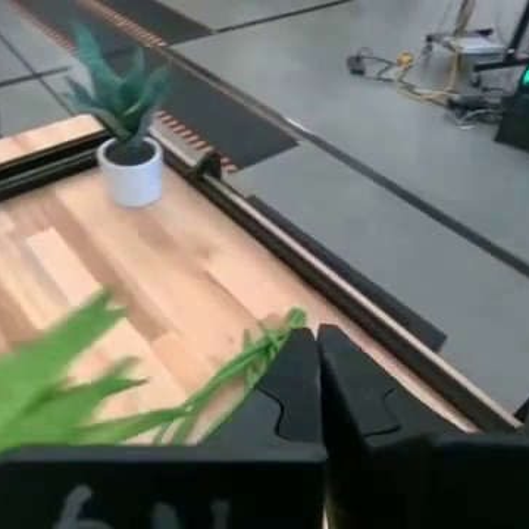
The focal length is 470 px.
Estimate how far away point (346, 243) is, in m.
2.107
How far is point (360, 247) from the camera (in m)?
2.089
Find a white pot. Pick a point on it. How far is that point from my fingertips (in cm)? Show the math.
Where the fingertips would meet: at (307, 345), depth ≈ 10.9 cm
White pot: at (132, 181), depth ≈ 73.7 cm
Ahead = object depth - fingertip depth = 73.7 - 10.9 = 62.8 cm
Right of the fingertips ≈ -21.1 cm
Down from the fingertips ≈ -14.9 cm
Total distance = √(ahead² + right² + down²) = √(62.8² + (-21.1)² + (-14.9)²) = 67.9 cm
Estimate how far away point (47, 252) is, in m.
0.683
